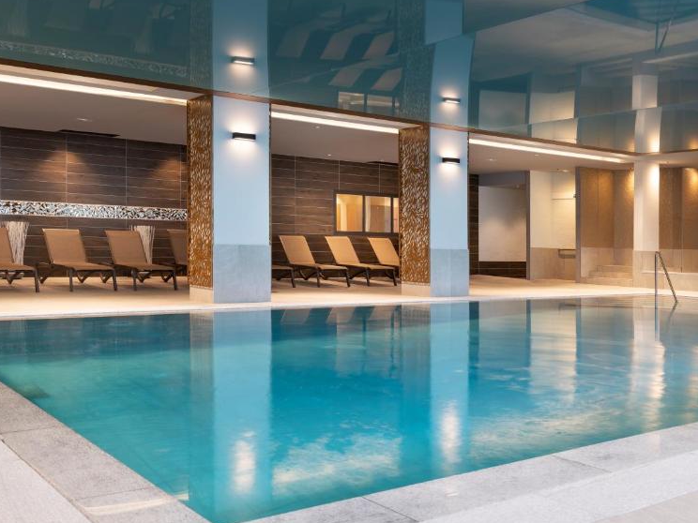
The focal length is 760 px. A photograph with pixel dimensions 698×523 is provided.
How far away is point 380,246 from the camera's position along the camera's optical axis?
16.5 meters

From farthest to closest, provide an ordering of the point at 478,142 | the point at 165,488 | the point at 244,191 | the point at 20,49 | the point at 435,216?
the point at 478,142
the point at 435,216
the point at 244,191
the point at 20,49
the point at 165,488

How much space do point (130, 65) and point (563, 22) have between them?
4.73 m

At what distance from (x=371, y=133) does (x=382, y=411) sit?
9649mm

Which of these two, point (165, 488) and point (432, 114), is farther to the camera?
point (432, 114)

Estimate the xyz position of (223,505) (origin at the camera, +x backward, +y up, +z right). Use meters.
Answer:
(-2.59, -0.83, -0.43)

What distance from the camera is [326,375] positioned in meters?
5.07

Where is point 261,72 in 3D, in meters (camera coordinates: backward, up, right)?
(-8.61, 2.13, -0.99)

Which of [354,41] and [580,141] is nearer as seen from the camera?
[354,41]

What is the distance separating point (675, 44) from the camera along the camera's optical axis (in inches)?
288

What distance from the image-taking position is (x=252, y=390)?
4572 millimetres

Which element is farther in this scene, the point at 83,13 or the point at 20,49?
the point at 20,49

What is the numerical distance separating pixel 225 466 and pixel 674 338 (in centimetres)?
554

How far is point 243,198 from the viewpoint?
10.1 meters

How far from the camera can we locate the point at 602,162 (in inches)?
678

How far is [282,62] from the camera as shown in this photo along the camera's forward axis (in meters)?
8.09

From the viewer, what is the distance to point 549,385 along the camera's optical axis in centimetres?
480

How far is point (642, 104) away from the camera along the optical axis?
34.6ft

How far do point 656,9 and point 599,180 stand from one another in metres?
12.7

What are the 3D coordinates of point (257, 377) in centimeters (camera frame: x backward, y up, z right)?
(-499, -76, -60)

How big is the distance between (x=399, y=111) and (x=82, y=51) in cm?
465

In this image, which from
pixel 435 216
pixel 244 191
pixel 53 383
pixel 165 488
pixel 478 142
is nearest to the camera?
pixel 165 488

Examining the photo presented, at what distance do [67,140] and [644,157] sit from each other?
11840mm
